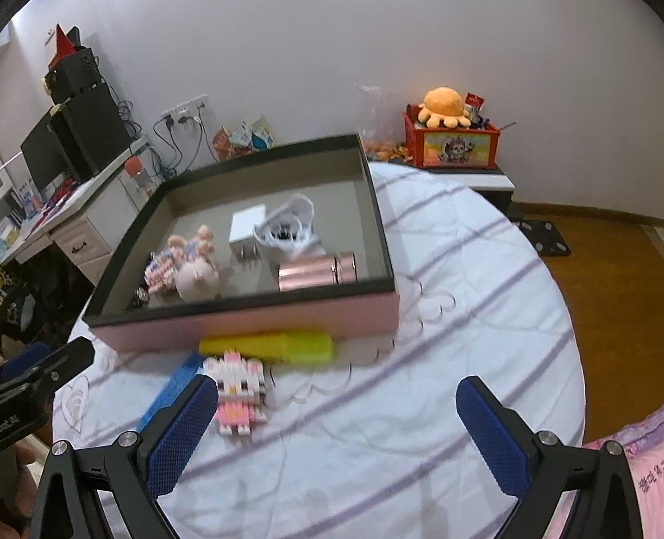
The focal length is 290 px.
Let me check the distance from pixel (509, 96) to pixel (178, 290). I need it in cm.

132.8 centimeters.

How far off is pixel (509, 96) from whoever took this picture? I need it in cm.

86.8 centimeters.

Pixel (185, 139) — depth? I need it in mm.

1074 millimeters.

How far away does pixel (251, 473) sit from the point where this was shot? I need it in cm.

14.3 centimeters.

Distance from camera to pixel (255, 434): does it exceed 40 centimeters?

No.

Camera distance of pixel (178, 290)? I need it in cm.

21.9 centimeters.

